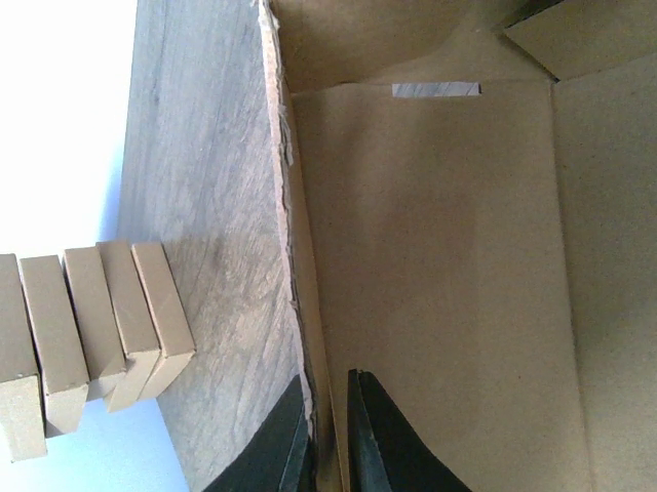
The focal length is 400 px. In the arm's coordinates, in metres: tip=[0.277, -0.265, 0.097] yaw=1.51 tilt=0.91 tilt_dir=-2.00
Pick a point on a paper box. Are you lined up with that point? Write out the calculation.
Paper box: at (138, 335)
Going straight down, the gripper lands at: (498, 324)
Gap right in the picture ≈ -0.343 m
Gap up in the picture ≈ -0.092 m
Picture right, in the arm's axes = (cos(yaw), sin(yaw)) = (cos(1.51), sin(1.51)) = (0.061, 0.998)
Picture up, in the arm's axes = (-sin(yaw), cos(yaw)) = (-0.998, 0.061)
Move = gap right × picture right + gap up × picture up = -0.343 × (0.061, 0.998) + (-0.092) × (-0.998, 0.061) = (0.071, -0.348) m
New position = tip + move = (0.277, -0.265) + (0.071, -0.348) = (0.348, -0.613) m
Length of the move = √(0.071² + (-0.348)²) = 0.355 m
Lined up (within 0.02 m)? 0.355 ≥ 0.02, so no
